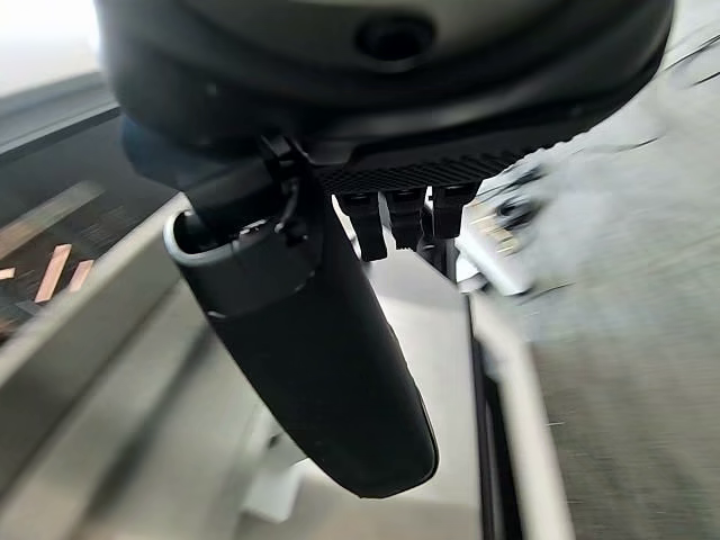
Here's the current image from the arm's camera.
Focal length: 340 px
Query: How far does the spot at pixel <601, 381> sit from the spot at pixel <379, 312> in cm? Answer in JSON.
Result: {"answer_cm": 67.5}
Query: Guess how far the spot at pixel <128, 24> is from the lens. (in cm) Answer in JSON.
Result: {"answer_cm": 3.8}
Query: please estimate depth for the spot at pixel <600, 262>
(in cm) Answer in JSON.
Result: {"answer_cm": 73.7}
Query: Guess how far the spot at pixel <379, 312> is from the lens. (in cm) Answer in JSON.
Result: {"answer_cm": 6.5}
